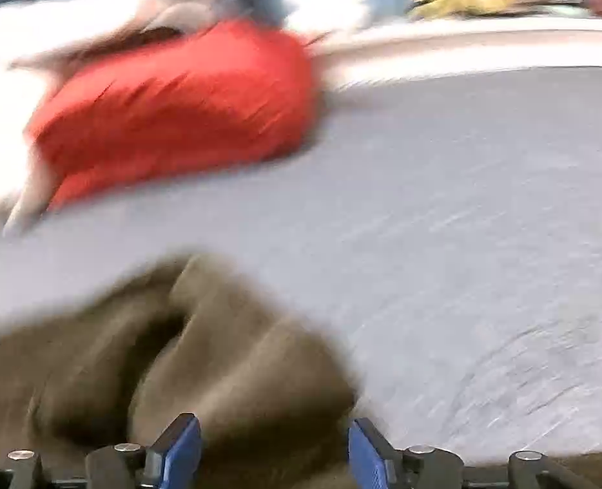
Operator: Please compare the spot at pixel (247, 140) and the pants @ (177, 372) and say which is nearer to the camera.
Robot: I'd say the pants @ (177, 372).
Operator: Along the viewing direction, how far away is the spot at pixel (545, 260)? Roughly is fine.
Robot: Estimated at 17in.
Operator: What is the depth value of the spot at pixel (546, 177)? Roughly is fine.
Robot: I'd say 23in.
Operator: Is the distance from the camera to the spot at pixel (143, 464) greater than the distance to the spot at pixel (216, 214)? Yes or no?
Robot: no
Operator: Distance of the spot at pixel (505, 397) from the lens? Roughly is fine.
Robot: Close to 12in.
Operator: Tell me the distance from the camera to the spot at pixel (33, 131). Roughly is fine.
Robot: About 37in from the camera.
